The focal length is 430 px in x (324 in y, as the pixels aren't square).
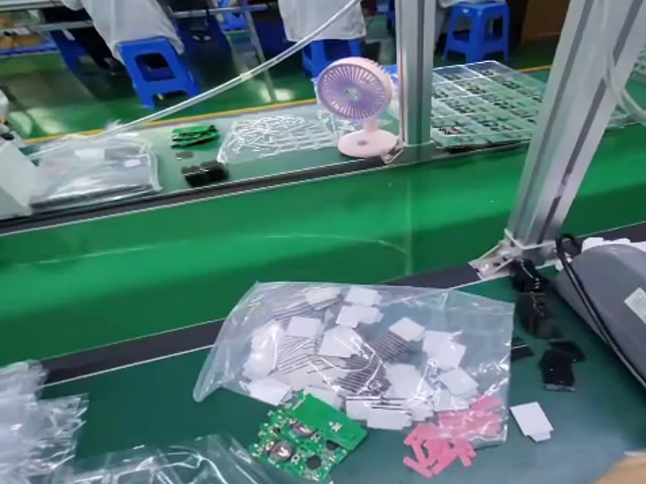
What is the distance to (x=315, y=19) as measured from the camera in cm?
290.0

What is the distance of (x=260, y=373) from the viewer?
1.359 feet

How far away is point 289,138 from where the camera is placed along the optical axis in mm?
865

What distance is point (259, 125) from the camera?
0.942 meters

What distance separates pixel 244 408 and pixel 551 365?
0.294 metres

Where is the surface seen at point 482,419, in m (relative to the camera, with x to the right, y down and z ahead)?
(0.136, 0.204, 0.344)

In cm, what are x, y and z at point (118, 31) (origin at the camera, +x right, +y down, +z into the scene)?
(-123.3, -173.4, 293.9)

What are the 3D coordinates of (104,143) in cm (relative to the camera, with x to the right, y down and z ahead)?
(-38.4, -23.4, 84.9)

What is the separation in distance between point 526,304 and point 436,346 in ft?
0.389

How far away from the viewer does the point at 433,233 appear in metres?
0.914

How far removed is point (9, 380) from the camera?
416 millimetres

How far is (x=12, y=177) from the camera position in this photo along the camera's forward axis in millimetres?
735

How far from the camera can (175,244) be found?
95.6cm

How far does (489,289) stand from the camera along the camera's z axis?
467 millimetres
